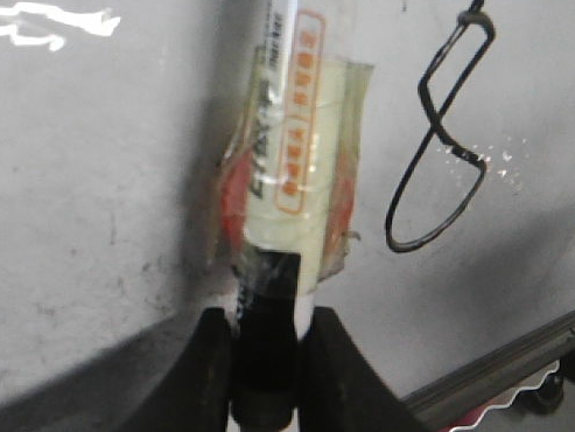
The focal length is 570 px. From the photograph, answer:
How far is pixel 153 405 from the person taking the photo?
79mm

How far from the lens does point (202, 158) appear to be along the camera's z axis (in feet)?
0.385

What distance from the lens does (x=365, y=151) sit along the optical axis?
147 millimetres

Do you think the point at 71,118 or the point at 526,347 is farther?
the point at 526,347

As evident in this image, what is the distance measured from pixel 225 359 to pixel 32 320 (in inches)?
1.66

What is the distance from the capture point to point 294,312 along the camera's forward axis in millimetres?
103

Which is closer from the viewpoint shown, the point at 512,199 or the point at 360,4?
the point at 360,4

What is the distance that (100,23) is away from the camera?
3.77 inches

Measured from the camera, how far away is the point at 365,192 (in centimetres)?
15.3

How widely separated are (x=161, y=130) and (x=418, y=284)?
0.106 m

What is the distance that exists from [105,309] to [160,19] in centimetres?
5.9

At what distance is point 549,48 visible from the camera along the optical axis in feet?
0.588

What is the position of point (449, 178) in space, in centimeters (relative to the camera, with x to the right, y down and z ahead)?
(4.8, -1.1, 17.3)

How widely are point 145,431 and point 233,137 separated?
0.193 feet

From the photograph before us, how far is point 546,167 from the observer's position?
0.675ft

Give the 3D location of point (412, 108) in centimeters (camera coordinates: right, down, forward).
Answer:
(3.3, -2.8, 15.1)

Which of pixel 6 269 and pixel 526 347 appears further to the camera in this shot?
pixel 526 347

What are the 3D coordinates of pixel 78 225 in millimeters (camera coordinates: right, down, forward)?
(-39, 2, 108)

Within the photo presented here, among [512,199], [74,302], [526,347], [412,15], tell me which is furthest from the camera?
[526,347]

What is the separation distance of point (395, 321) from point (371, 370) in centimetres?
9.7

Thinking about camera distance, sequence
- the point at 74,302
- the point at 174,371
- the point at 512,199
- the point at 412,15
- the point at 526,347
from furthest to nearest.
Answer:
the point at 526,347 > the point at 512,199 > the point at 412,15 > the point at 74,302 > the point at 174,371

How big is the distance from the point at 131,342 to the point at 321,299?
55mm

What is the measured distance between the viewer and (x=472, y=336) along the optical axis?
0.220 metres
